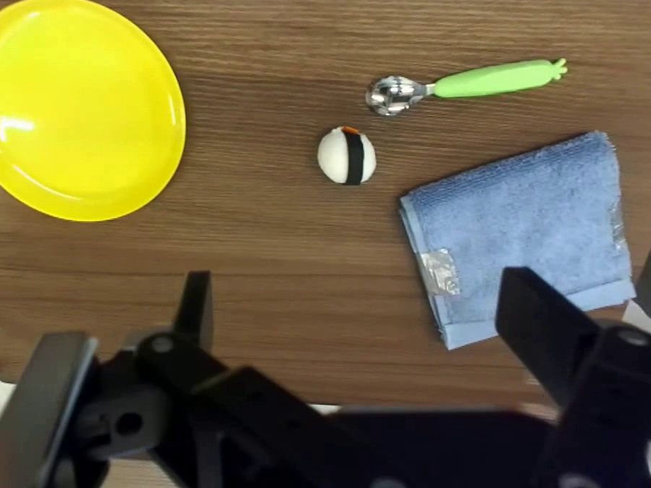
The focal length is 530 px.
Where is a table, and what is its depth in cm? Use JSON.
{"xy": [279, 256], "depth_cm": 51.0}
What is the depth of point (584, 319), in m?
0.13
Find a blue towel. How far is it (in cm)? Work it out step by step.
Position in the image: (518, 219)
Endpoints: (421, 275), (621, 213)
Apparent size = sqrt((621 - 421)^2 + (275 - 213)^2) = 209 px
Physical size ≈ 17.7 cm
Distance from the camera = focal length * physical size / apparent size = 530 * 17.7 / 209 = 44.9 cm
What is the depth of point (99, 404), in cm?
10.6
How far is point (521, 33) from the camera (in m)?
0.42
